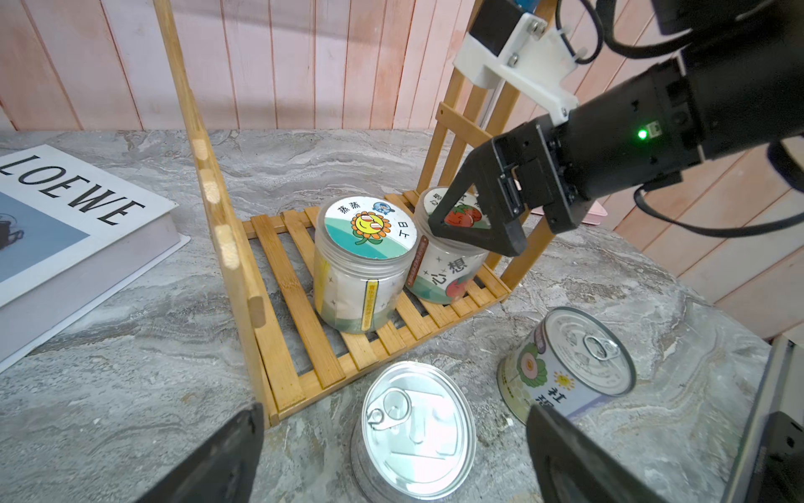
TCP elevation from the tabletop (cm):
14.5
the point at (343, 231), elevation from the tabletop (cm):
11.0
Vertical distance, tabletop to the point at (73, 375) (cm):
0.0
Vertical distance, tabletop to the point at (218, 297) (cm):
0.0
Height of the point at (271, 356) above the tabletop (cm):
2.5
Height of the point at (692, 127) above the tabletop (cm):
22.8
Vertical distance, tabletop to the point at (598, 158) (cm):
20.0
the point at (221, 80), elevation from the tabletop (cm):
5.8
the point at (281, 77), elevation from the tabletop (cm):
7.0
